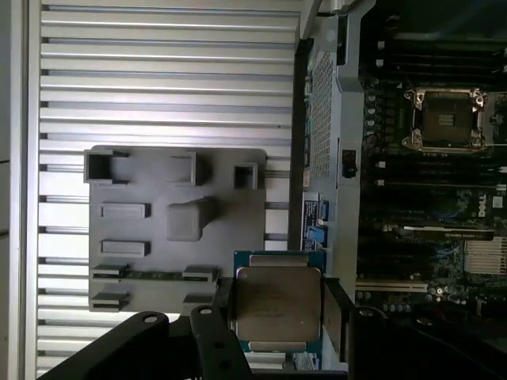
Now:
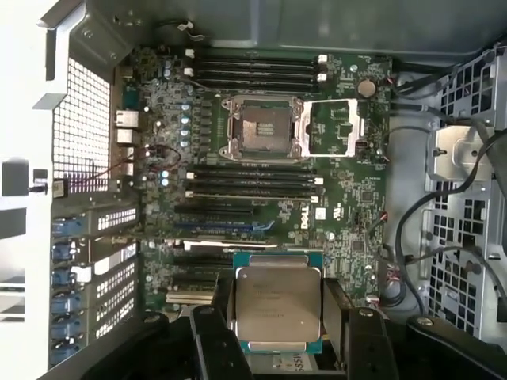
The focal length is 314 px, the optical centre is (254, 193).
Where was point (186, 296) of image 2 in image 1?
[371, 283]
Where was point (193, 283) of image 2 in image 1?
[378, 270]
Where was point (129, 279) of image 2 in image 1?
hidden
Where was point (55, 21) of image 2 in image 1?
[348, 8]
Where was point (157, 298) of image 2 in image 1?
hidden
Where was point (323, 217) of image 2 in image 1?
[500, 205]
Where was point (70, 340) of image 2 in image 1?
hidden
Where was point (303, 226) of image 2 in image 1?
[480, 214]
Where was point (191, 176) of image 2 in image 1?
[383, 165]
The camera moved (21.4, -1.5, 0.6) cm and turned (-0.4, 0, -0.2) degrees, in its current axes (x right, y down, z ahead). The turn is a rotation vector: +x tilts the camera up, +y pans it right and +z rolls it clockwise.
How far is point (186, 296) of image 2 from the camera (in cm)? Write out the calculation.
In image 1: (371, 283)
Lens distortion: small
Corrected for the turn = (371, 283) rotated by (0.4, 0, 0.2) degrees = (370, 281)
Disparity in x = 370 − 186 = 184 px
Pixels from centre = 370 − 254 = 116 px
Depth = (focal length × move right − pixels from centre × move ahead) / disparity = (314 × 21.4 − 116 × 0.6) / 184 = (6719.6 − 69.6) / 184 = 6650 / 184 = 36.1 cm
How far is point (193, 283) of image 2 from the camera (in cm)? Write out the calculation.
In image 1: (378, 270)
Lens distortion: small
Corrected for the turn = (378, 270) rotated by (0.4, 0, 0.2) degrees = (378, 268)
Disparity in x = 378 − 193 = 185 px
Pixels from centre = 378 − 254 = 124 px
Depth = (focal length × move right − pixels from centre × move ahead) / disparity = (314 × 21.4 − 124 × 0.6) / 185 = (6719.6 − 74.4) / 185 = 6645.2 / 185 = 35.9 cm
